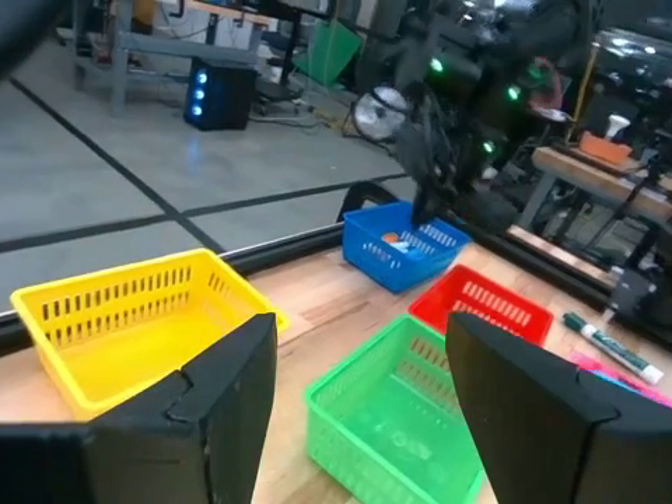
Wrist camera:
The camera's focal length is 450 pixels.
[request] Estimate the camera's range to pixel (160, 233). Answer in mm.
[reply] In this image, the depth of pixel (160, 233) is roughly 2113 millimeters.
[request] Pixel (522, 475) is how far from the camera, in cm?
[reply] Pixel (522, 475) sits 7.6 centimeters from the camera.
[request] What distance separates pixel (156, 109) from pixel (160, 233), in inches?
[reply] The vector from pixel (156, 109) to pixel (160, 233) has a length of 77.8 inches.
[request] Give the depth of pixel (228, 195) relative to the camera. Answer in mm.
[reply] Measured from the camera, pixel (228, 195) is 2679 millimeters away.
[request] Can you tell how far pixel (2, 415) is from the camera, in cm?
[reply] From where the picture was taken, pixel (2, 415) is about 26.9 centimeters away.
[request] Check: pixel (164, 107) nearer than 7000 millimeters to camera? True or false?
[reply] True.
